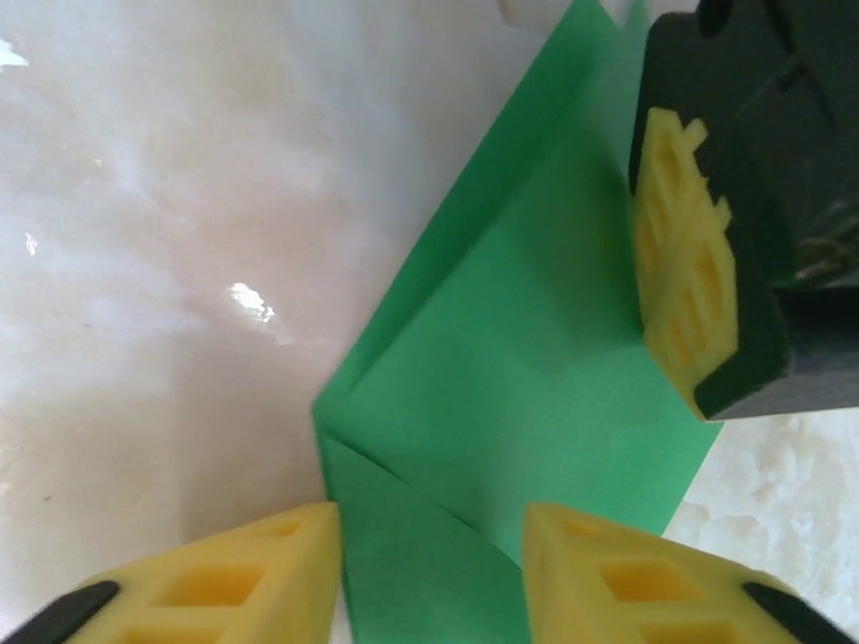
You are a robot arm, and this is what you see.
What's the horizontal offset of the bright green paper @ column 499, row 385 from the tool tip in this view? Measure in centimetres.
Right 1.3 centimetres.
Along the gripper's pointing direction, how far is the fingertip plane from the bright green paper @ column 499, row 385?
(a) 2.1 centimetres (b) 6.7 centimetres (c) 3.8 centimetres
a
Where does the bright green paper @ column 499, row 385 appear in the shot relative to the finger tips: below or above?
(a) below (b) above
b
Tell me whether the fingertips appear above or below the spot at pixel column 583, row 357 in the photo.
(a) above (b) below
b
